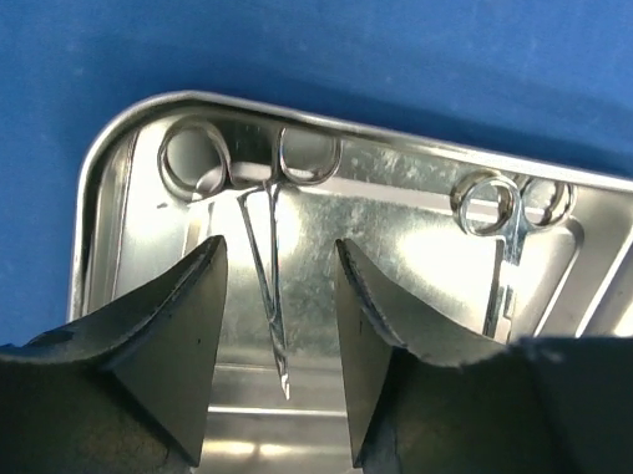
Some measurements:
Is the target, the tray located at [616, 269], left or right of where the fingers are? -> Right.
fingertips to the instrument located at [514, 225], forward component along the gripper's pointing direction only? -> Approx. 41 mm.
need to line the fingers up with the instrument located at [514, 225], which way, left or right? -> Right.
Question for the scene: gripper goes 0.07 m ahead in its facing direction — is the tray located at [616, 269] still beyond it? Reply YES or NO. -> NO.
